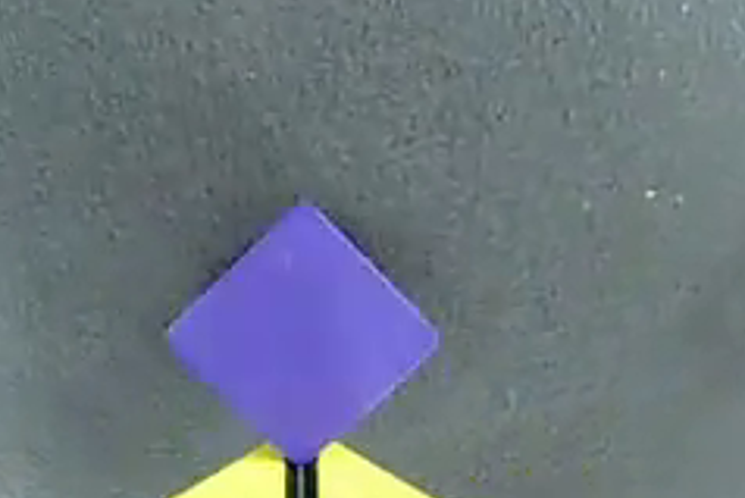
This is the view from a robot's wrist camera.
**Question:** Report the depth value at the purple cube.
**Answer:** 9.6 cm

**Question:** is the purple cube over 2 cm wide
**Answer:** yes

